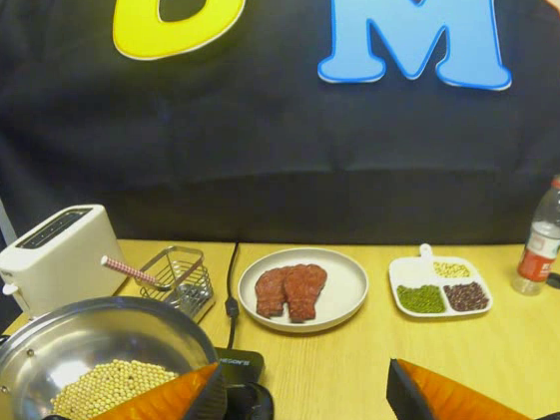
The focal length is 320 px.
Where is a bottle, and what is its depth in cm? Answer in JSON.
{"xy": [552, 216], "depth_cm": 37.7}
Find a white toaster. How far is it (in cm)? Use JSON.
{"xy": [50, 268], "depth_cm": 35.5}
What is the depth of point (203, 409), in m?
0.102
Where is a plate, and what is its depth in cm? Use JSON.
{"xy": [343, 293], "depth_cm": 49.6}
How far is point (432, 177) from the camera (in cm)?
53.7
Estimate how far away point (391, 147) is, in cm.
51.9
